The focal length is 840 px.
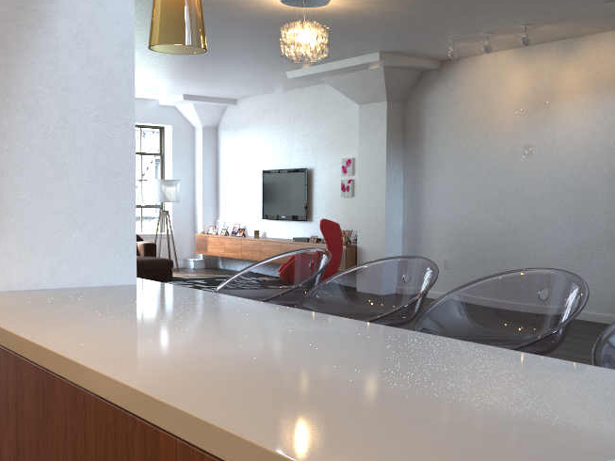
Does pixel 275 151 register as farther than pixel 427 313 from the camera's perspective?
Yes

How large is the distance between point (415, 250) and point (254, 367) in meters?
9.28

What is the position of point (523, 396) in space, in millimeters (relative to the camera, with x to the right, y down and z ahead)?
(391, 302, 1484)

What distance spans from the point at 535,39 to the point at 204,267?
8.07 meters

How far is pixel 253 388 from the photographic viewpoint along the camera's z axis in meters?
1.56

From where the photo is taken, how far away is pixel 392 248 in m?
11.0

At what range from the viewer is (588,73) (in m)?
8.64

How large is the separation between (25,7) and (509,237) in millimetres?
7218

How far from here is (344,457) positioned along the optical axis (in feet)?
3.69

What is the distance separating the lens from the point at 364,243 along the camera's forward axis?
11.3 m

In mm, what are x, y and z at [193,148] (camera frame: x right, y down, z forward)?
(-2063, -1492, 15456)

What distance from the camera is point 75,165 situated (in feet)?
11.0

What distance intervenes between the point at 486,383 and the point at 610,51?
25.1ft

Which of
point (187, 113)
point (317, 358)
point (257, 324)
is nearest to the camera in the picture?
point (317, 358)

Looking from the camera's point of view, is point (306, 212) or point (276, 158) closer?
point (306, 212)

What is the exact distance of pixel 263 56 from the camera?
10.4 m

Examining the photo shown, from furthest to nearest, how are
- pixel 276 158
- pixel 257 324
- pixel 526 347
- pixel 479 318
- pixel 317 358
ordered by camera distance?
1. pixel 276 158
2. pixel 479 318
3. pixel 257 324
4. pixel 526 347
5. pixel 317 358

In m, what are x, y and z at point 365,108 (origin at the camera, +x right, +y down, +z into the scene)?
(0.79, -1.63, 11.27)

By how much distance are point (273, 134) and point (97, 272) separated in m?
10.5

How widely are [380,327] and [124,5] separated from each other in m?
1.89

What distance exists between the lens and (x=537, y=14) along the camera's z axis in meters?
7.77

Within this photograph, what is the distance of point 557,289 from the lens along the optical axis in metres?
2.45

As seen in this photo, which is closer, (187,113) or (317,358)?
(317,358)
